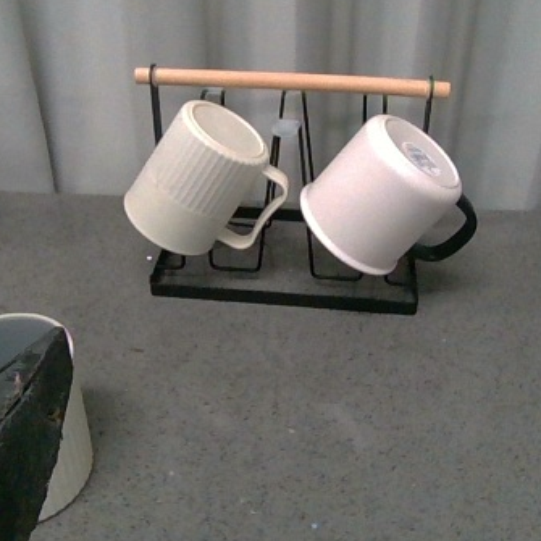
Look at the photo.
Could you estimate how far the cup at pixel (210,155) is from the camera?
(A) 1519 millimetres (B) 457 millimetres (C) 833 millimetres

B

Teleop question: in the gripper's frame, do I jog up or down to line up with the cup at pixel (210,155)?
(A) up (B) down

B

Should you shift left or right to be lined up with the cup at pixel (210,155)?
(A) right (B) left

B

